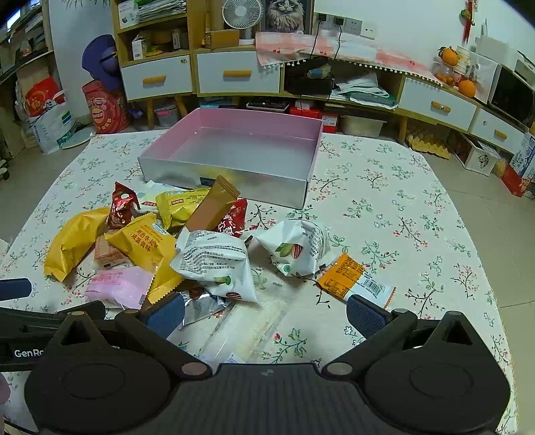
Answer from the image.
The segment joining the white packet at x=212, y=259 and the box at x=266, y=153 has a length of twenty-six centimetres.
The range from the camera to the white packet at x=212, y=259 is twenty centimetres.
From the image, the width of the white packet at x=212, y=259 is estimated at six centimetres.
